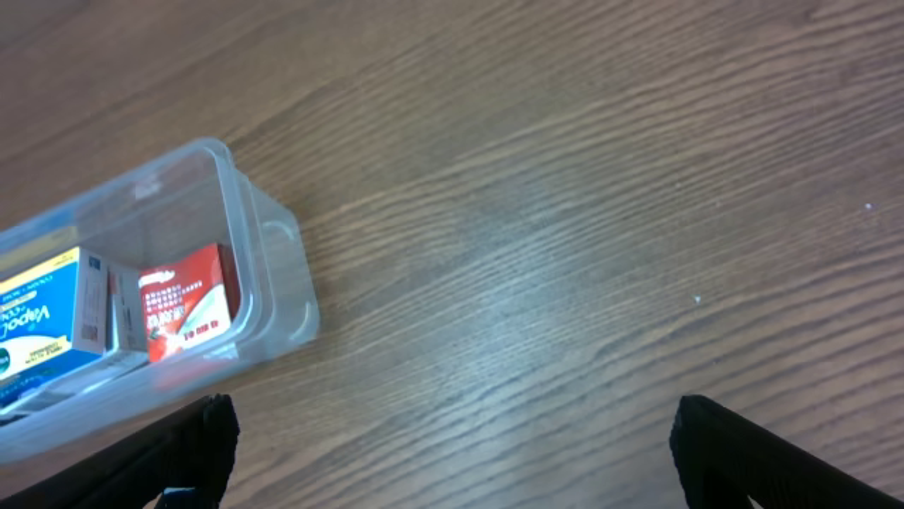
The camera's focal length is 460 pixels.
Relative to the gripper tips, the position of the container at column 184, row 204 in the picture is higher.
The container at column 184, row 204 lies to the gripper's left.
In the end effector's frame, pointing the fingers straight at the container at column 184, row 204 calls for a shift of 19 cm left and 3 cm down.
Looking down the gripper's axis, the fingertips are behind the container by 24 cm.
